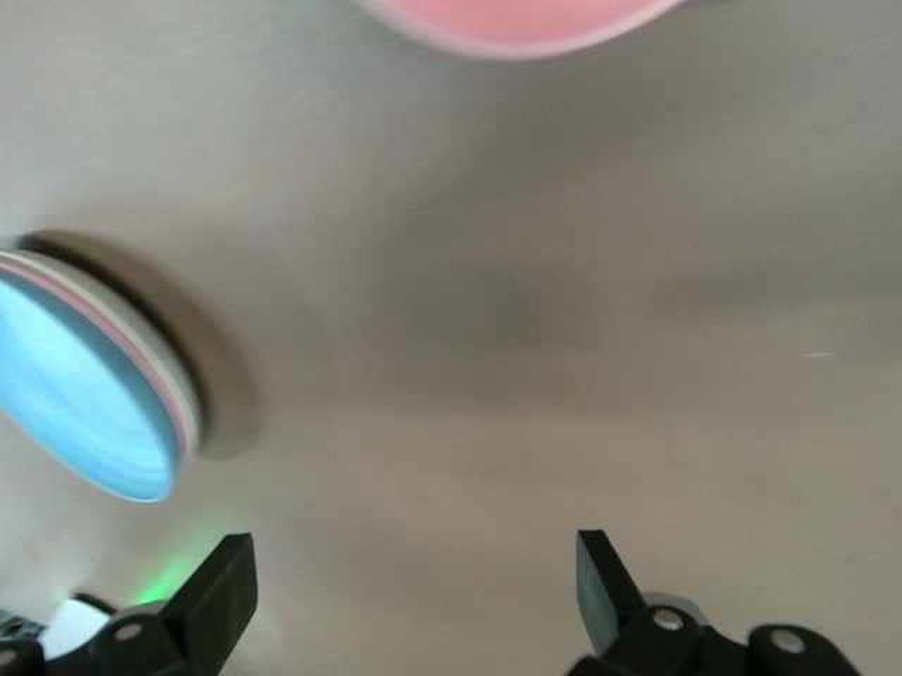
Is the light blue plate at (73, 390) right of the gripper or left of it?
left
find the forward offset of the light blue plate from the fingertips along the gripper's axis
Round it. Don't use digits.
twenty-two centimetres
